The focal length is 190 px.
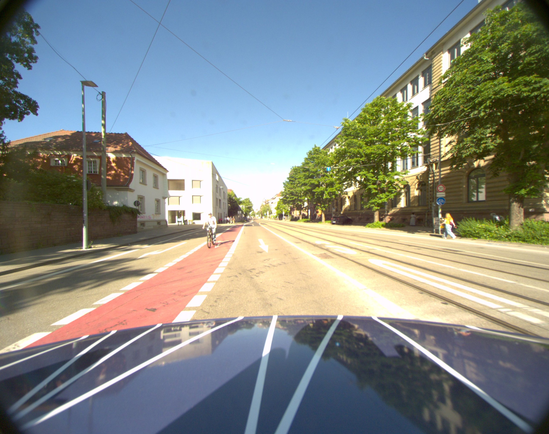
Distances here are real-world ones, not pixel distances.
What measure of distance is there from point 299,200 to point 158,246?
41.7m

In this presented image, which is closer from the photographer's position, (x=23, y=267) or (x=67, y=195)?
(x=23, y=267)

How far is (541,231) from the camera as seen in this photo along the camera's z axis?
9423mm

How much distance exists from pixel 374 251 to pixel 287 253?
155 inches

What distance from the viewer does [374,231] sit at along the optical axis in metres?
19.5

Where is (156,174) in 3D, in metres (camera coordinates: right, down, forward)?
(-15.25, -5.70, 24.66)

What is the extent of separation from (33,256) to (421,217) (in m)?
31.5

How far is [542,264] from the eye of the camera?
6.17 meters

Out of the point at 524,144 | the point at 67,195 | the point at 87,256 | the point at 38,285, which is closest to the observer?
the point at 38,285

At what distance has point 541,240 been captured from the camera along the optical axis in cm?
922

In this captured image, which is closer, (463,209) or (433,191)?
(463,209)

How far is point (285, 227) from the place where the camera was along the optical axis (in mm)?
26116

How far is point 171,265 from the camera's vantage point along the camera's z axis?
705 centimetres

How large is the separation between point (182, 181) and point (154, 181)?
2068 cm

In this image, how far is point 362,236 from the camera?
15.0m

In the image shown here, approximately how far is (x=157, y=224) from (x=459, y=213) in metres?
33.0

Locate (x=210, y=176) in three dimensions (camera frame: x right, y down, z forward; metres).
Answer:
(-14.09, -9.19, 41.55)

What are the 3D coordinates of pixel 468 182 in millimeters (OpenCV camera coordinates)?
(18059, -3427, 18063)

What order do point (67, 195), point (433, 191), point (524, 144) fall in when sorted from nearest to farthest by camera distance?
point (524, 144), point (67, 195), point (433, 191)

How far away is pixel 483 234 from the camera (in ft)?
37.6

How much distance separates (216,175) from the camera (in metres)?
46.8

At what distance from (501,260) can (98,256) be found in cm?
1652

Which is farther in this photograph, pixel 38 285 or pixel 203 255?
pixel 203 255
